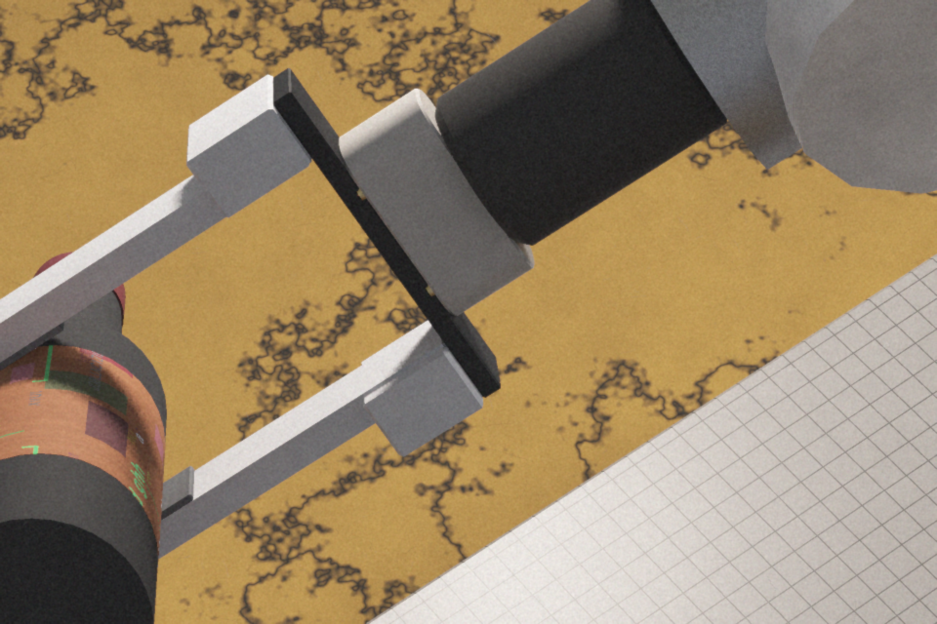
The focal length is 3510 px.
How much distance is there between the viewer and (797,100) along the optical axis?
0.90 metres

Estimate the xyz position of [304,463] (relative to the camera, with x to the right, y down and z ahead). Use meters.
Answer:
(-0.046, 0.042, 0.982)

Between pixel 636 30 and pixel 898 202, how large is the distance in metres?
1.46

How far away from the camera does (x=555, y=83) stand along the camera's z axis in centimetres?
93.7

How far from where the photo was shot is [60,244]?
235.2 centimetres

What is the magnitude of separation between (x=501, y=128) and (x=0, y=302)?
152mm

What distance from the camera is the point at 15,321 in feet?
3.15

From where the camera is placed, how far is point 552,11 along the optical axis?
247.6 centimetres

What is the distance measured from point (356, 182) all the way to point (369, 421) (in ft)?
0.23

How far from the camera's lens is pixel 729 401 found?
1.45m

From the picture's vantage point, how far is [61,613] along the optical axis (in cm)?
87.8

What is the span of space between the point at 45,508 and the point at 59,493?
0.01 m

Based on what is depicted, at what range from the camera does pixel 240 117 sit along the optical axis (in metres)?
0.95

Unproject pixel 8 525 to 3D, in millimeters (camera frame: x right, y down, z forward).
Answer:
(-114, 53, 869)

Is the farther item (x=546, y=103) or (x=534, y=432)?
(x=534, y=432)

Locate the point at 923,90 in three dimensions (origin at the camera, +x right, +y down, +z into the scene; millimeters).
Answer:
(118, -58, 913)

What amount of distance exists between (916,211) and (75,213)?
1.860ft

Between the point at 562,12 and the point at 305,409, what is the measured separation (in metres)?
1.51

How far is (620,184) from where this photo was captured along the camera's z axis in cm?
95.2

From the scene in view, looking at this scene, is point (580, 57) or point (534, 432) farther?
point (534, 432)
